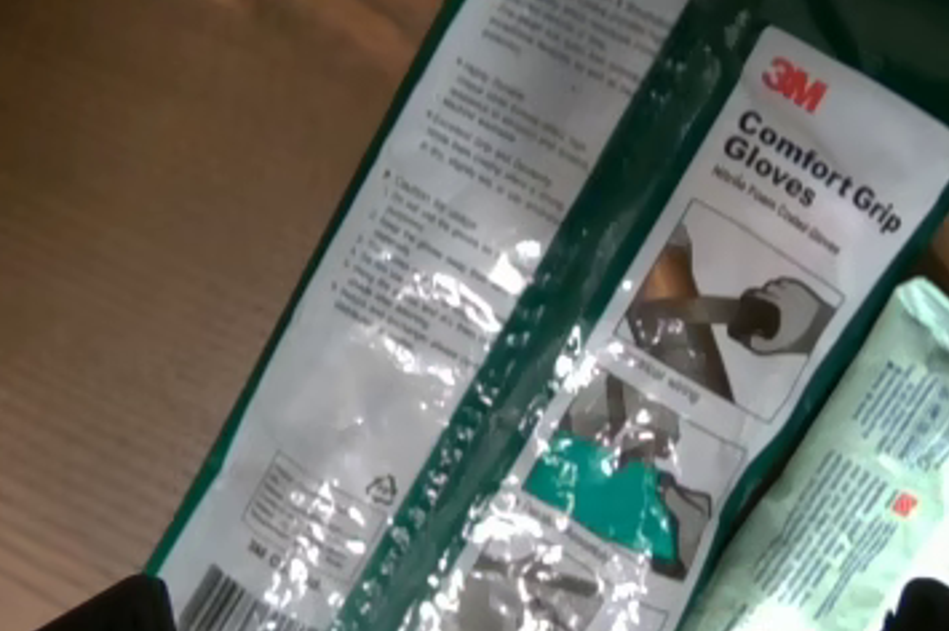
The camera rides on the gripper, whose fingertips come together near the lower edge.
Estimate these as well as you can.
Query: Along the approach direction, how far is the green glove package @ (725, 65) past the fingertips?
A: 5.8 in
B: 11.9 in
C: 2.8 in
D: 24.6 in
Result: A: 5.8 in
Query: What left-right and up-down translation of the end effector aligns it with the green glove package @ (725, 65), leaving depth alone?
A: right 2.0 in and up 1.4 in
B: right 2.0 in and down 1.4 in
C: left 2.0 in and down 1.4 in
D: left 2.0 in and up 1.4 in
Result: A: right 2.0 in and up 1.4 in
